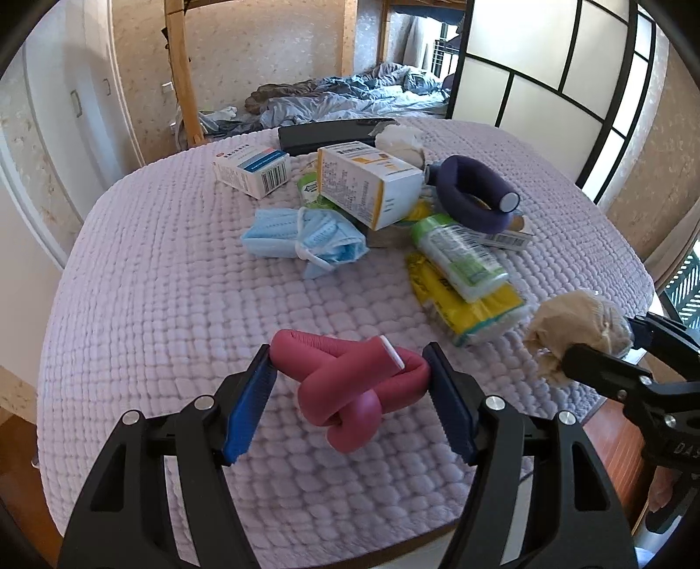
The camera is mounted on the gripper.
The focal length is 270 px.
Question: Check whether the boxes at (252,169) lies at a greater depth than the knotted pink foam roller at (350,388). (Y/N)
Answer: Y

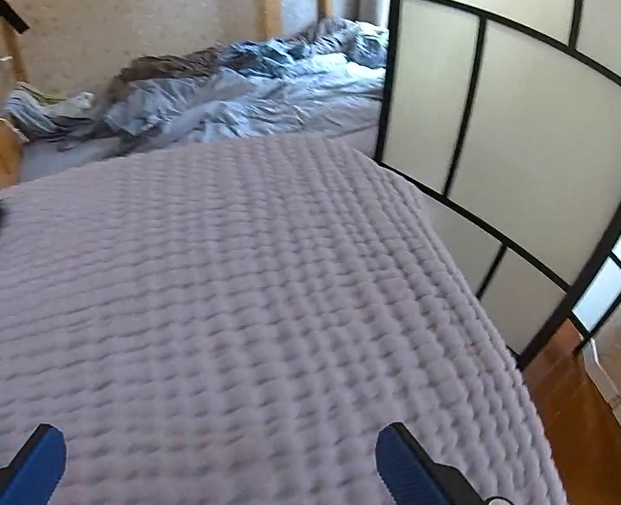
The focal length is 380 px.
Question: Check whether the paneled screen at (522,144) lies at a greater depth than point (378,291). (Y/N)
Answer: Y

